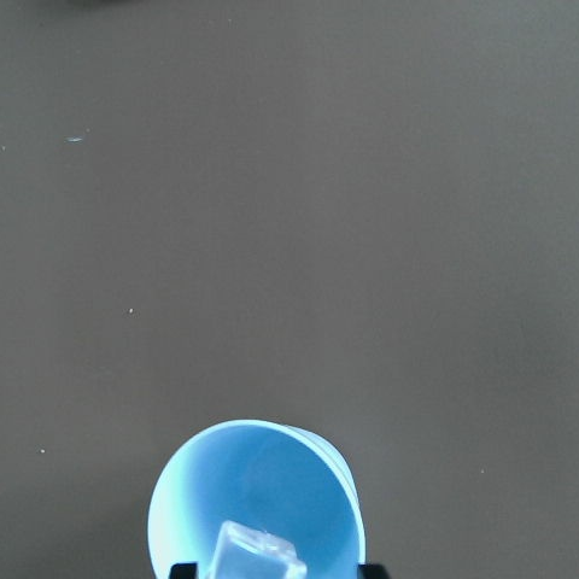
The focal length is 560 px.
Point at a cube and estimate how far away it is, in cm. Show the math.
Location: (255, 559)
Endpoints: (215, 550), (294, 550)
Span in the image = 294 - 215 = 79 px
Physical span ≈ 2.3 cm
Distance from the camera = focal length * physical span / span in the image = 560 * 2.3 / 79 = 16.3 cm
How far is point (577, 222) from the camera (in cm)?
24.9
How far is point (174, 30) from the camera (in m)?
0.326
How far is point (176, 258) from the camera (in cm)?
30.3
